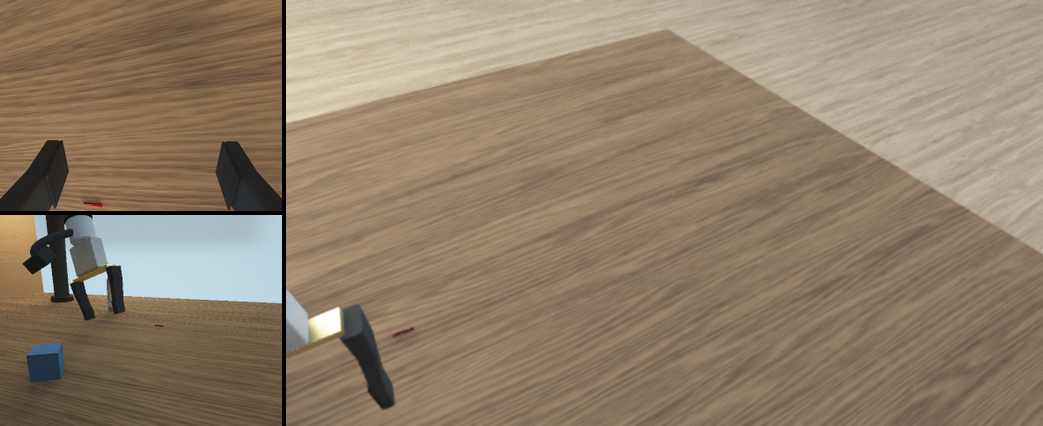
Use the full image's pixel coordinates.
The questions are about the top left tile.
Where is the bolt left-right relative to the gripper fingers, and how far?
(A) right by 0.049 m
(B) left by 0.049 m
B

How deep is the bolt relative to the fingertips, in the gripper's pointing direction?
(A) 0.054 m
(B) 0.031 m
A

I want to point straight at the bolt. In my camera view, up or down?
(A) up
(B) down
B

